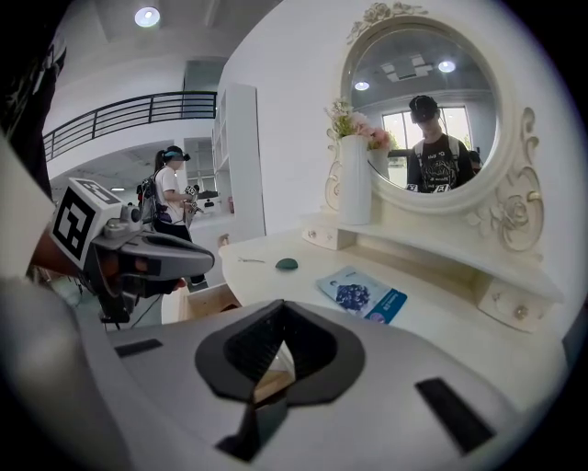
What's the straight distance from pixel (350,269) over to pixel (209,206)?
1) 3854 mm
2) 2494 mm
2)
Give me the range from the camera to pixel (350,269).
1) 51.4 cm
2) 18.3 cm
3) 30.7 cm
3)
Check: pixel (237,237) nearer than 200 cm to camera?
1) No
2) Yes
2)
